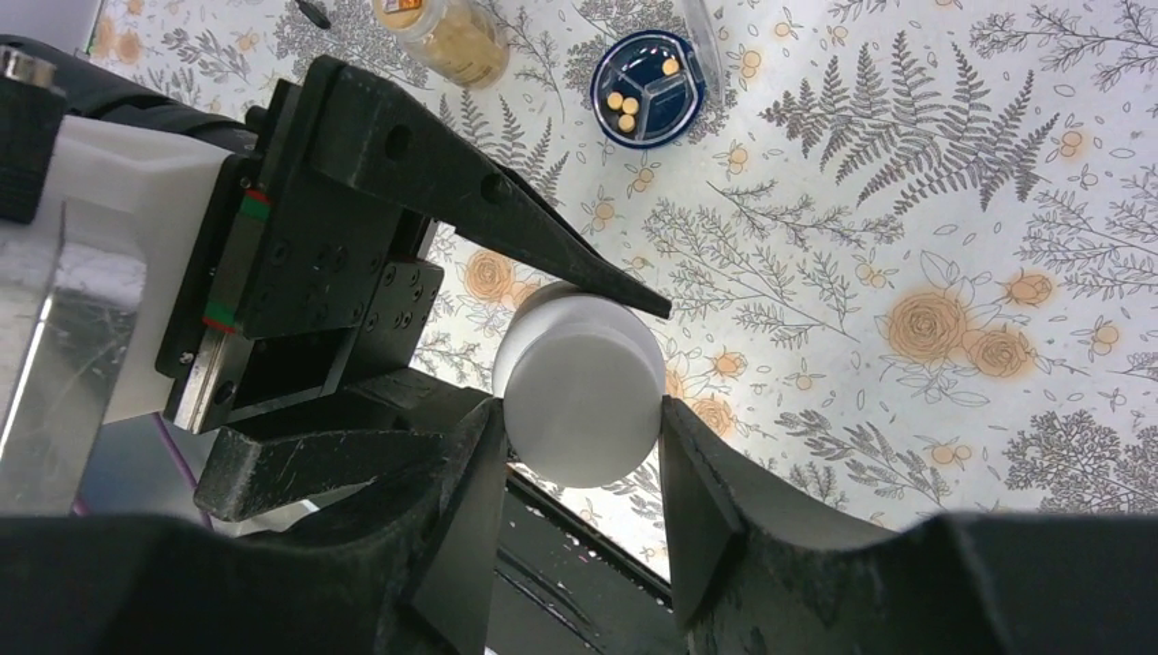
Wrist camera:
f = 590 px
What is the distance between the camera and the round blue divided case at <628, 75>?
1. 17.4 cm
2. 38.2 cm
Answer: 2
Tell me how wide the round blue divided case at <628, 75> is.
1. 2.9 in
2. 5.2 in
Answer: 1
